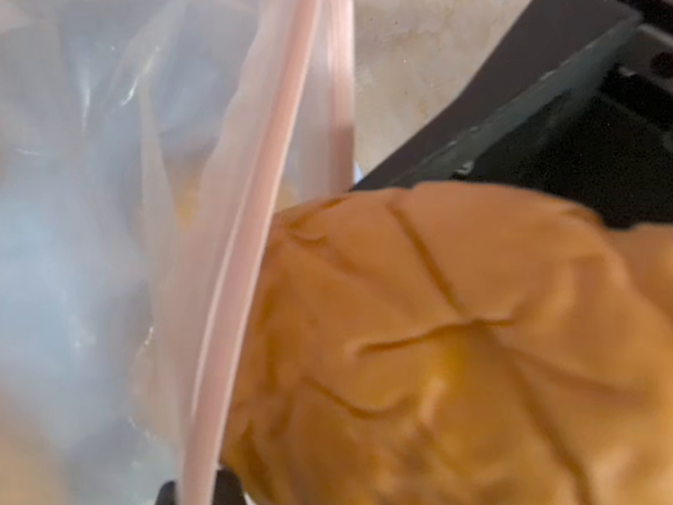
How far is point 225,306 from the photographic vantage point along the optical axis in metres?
0.087

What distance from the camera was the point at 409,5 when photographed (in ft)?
1.554

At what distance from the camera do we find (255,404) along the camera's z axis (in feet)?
0.312

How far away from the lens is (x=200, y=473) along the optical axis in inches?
3.19

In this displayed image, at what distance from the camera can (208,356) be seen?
8.5 cm

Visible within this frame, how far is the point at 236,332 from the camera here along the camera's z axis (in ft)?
0.285

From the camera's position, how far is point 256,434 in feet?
0.313

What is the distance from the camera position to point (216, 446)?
83 mm

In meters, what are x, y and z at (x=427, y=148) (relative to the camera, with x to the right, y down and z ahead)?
(0.017, -0.020, 0.124)

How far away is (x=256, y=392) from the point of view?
9.5 cm
